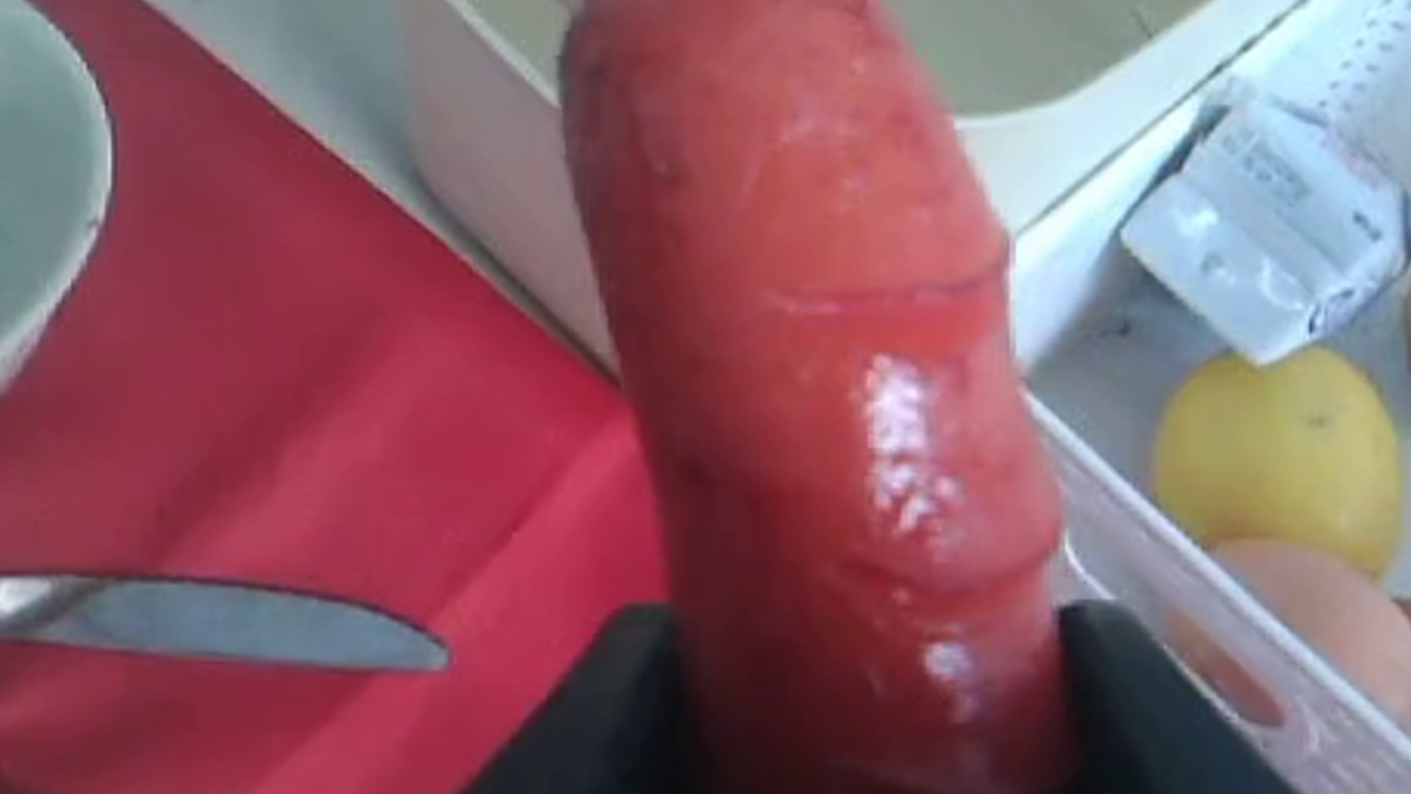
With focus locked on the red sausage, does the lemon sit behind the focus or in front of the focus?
behind the focus

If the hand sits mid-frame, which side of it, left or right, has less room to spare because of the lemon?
right

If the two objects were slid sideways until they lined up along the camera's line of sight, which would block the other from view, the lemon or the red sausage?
the red sausage

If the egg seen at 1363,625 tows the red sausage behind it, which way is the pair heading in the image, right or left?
right

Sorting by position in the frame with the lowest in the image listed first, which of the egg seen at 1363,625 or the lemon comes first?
the egg

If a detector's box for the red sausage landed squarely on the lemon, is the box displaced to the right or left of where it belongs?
right

